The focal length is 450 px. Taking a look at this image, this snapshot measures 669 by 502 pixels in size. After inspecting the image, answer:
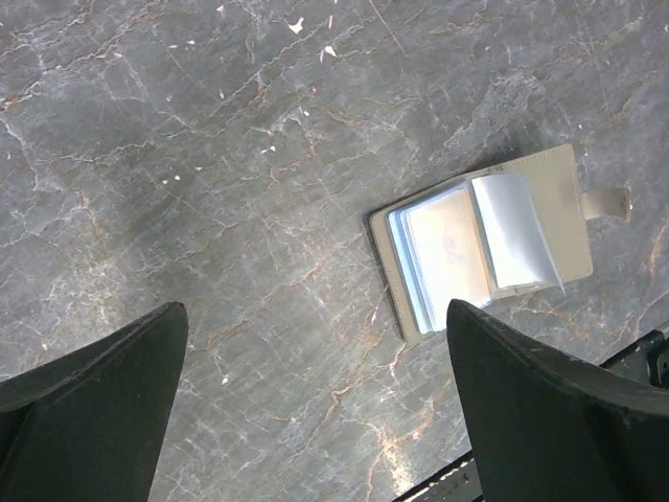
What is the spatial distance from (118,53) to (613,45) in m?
0.374

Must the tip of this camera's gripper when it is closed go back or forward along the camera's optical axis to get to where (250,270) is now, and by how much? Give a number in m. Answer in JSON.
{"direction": "forward", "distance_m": 0.139}

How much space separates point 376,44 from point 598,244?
26.2 cm

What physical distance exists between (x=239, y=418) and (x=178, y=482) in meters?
0.056

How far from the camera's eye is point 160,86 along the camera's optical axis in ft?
0.829

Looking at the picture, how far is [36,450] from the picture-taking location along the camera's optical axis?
0.222 ft

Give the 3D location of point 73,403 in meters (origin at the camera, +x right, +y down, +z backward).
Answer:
(-0.046, 0.027, -0.078)

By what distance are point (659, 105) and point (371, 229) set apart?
0.299 m

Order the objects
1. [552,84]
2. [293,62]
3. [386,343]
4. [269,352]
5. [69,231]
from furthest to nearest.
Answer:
[552,84] > [386,343] > [269,352] > [293,62] > [69,231]

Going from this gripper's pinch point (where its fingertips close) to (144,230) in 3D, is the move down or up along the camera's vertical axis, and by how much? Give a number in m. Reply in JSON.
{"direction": "up", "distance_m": 0.031}

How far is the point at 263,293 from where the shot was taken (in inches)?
11.55

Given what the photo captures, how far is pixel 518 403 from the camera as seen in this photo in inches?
3.77

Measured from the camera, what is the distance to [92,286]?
25.4cm

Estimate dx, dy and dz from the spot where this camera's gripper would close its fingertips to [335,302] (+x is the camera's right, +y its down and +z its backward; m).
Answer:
(0.007, 0.017, -0.164)

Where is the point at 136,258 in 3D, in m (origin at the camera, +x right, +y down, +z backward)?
(-0.117, 0.005, -0.261)

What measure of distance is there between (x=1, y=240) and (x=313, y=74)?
20.2 cm

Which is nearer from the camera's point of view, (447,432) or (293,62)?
(293,62)

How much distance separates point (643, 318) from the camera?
0.438 m

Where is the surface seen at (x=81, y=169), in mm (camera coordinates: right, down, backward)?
(-140, -45, -244)

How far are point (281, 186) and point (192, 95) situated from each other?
0.075 meters

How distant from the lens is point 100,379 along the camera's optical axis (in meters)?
0.088

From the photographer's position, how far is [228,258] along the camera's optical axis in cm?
28.2

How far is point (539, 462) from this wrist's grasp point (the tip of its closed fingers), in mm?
80

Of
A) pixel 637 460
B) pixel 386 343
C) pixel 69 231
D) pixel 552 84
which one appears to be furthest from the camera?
pixel 552 84

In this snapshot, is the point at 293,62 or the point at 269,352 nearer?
the point at 293,62

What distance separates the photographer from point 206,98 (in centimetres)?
26.3

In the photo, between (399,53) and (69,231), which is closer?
(69,231)
